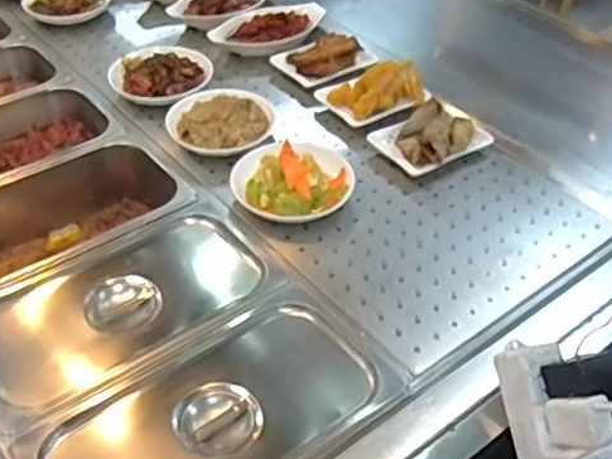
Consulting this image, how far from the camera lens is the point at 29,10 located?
4.061ft

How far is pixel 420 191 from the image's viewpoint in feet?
2.968

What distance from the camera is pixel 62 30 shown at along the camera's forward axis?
1230mm

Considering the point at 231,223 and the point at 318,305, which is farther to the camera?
the point at 231,223

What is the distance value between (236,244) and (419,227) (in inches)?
8.47

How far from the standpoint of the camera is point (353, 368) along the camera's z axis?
69.2 centimetres

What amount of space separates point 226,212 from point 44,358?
264 millimetres

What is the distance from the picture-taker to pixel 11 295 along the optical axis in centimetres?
75.0

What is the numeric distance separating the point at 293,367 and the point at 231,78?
544 mm

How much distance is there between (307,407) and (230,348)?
0.333 feet

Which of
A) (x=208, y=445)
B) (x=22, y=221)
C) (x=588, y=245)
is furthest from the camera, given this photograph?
(x=22, y=221)

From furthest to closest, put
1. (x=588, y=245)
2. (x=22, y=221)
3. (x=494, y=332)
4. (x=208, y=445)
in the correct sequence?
1. (x=22, y=221)
2. (x=588, y=245)
3. (x=494, y=332)
4. (x=208, y=445)

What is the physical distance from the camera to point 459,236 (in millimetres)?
850

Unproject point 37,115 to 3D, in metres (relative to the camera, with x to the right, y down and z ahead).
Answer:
(-0.397, -0.168, 1.074)

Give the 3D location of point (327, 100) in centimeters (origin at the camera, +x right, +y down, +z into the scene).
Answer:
(3.0, -17.9, 101.6)

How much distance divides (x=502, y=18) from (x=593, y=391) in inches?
36.44

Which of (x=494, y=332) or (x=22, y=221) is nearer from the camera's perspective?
(x=494, y=332)

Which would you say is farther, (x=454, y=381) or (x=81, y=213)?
(x=81, y=213)

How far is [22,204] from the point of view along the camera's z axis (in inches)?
38.93

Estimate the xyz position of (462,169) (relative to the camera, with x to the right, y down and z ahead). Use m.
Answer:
(0.202, -0.077, 0.944)

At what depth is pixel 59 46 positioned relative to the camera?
3.925ft

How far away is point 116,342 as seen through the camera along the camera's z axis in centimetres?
73.0

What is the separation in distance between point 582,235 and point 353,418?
0.381 metres
